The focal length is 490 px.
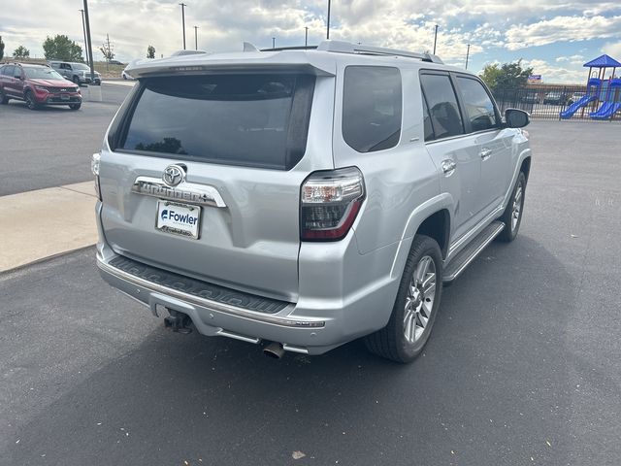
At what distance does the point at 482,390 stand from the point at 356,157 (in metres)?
1.63

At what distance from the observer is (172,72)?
2.88m

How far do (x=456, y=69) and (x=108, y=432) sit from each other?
372 centimetres

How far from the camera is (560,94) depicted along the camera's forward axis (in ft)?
116

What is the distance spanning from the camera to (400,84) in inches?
124

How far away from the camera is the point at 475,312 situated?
4039mm

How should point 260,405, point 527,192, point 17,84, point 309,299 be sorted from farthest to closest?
1. point 17,84
2. point 527,192
3. point 260,405
4. point 309,299

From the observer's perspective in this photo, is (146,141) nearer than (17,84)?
Yes

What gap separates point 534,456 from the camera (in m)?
2.46

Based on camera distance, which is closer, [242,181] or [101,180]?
[242,181]

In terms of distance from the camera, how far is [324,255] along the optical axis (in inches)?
92.0

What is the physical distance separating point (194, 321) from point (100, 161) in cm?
123

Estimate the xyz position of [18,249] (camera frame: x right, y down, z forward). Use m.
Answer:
(-2.99, 0.17, 5.05)

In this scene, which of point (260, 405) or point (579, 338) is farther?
point (579, 338)

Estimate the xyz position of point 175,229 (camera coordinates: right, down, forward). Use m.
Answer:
(-0.74, -0.02, 2.70)

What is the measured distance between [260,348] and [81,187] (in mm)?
5566

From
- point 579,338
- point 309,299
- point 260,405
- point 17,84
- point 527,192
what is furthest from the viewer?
point 17,84

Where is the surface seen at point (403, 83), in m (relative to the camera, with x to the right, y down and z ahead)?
(0.60, -0.96, 3.17)

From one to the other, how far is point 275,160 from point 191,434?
1503mm

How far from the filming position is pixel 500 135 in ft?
15.9

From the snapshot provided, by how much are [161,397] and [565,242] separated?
5011mm

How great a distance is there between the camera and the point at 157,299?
2785 mm

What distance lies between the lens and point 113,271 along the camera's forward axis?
305 cm
